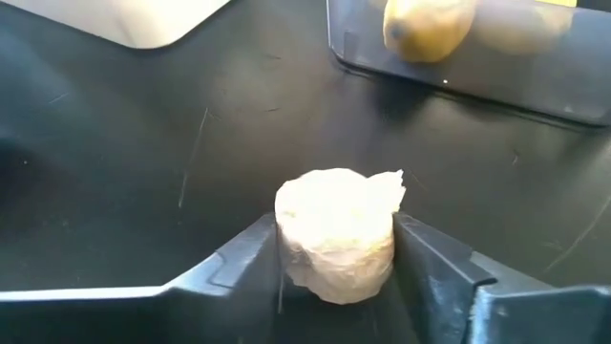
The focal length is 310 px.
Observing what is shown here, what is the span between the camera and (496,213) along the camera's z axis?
14.1cm

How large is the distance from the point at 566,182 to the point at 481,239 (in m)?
0.059

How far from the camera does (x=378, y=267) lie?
9.4 cm

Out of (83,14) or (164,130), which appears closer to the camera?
(164,130)

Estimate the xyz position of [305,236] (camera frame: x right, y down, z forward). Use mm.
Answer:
(-2, 19, 92)

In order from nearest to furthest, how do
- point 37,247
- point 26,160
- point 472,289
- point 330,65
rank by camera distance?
point 472,289, point 37,247, point 26,160, point 330,65

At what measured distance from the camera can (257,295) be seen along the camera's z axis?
0.240 feet

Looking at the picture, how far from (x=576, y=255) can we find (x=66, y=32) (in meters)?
0.325

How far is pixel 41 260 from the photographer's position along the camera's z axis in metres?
0.126

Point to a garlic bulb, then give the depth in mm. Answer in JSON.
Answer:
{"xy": [336, 232], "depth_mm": 92}

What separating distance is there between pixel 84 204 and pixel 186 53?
114mm

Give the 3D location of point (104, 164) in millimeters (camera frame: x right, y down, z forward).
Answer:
(-103, -4, 153)

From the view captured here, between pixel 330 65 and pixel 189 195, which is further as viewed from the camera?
pixel 330 65

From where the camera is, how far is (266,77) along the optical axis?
0.192 meters

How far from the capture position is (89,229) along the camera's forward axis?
0.439ft

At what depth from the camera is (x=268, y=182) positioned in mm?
149

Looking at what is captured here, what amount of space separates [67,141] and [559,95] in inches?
9.93

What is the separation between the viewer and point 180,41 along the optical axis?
0.692 ft
